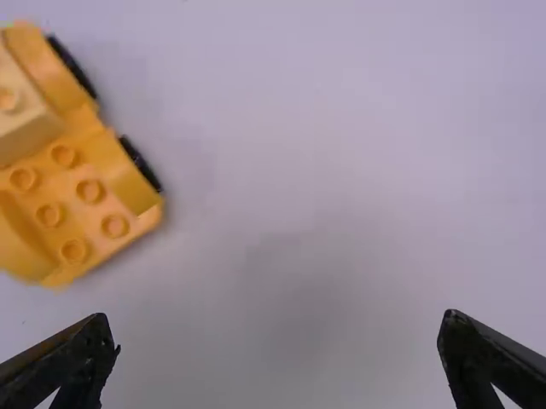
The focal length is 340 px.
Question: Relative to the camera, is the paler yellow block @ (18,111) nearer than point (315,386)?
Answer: yep

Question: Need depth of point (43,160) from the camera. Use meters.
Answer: It's about 0.122 meters away.

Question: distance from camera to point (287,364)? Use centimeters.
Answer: That's 15.2 centimeters.

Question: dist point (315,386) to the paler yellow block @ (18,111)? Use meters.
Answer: 0.159 meters or so.

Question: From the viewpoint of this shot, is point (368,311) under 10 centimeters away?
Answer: nope

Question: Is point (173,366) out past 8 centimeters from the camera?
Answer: yep

